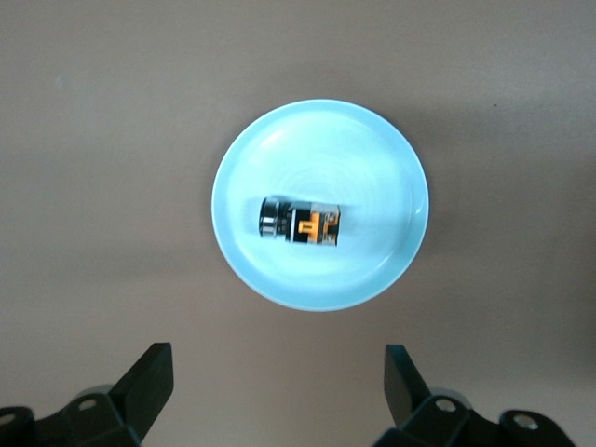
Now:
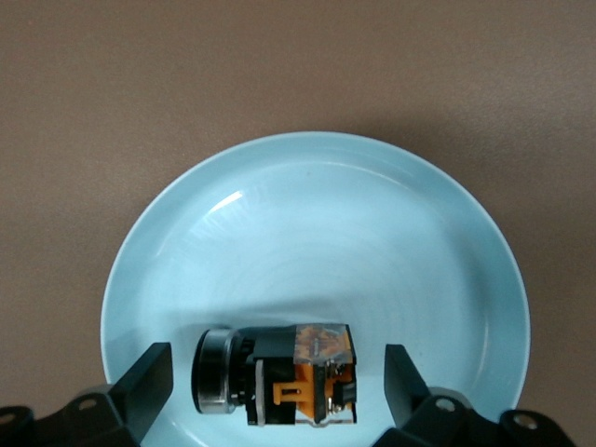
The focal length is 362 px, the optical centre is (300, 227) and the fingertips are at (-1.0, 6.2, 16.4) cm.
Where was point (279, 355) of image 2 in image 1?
[304, 208]
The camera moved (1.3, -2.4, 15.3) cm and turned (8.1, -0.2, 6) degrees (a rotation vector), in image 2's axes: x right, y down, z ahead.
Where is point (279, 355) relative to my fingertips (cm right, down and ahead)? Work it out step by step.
Same point in image 1: (304, 208)
Lens distortion: small
With the camera's turn undone = (304, 208) rotated by (-8.1, 0.2, -6) degrees = (306, 259)
Parallax in y = 259 - 355 = -96 px
Pixels from centre = 259 - 227 = 32 px
Depth = (focal length × move down - pixels from centre × move ahead) / parallax = (362 × (-2.4) - 32 × 15.3) / (-96) = (-868.8 - 489.6) / (-96) = -1358.4 / (-96) = 14.2 cm
Right of the camera = (x - centre x) × depth / focal length = (279 - 300) × 14.2 / 362 = -0.8 cm
Down from the camera = (y - centre y) × depth / focal length = (355 - 227) × 14.2 / 362 = 5.0 cm
Offset = (right, down, depth) - fingertips = (-0.8, 5.0, 14.2) - (-1.0, 6.2, 16.4) = (0.2, -1.2, -2.2) cm
Between the fingers? maybe
